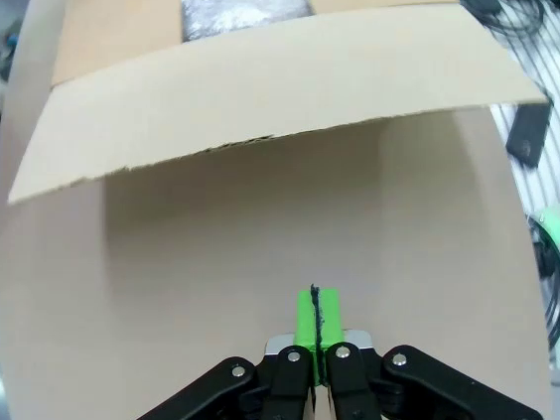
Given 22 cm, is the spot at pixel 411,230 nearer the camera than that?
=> No.
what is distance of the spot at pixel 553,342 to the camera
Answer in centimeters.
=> About 35.7 cm.
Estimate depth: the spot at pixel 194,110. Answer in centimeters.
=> About 18.7 cm.
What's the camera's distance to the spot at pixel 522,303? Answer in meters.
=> About 0.281 m.
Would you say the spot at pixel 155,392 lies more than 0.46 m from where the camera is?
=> No.
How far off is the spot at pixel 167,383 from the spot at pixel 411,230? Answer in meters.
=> About 0.262 m.
